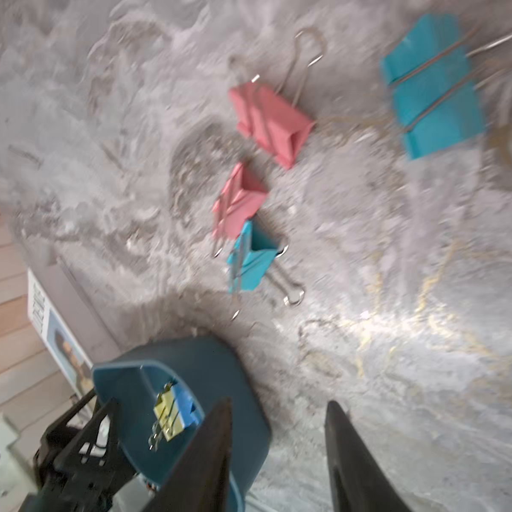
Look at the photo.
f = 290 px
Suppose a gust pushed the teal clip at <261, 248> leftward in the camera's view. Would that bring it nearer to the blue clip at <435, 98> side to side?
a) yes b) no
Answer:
b
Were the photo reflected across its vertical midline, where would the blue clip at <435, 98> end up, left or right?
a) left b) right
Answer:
a
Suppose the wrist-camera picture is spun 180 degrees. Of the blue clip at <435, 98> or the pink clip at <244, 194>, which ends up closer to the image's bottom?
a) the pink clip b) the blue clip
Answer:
b
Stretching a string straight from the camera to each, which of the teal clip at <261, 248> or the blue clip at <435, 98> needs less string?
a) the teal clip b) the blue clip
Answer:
b
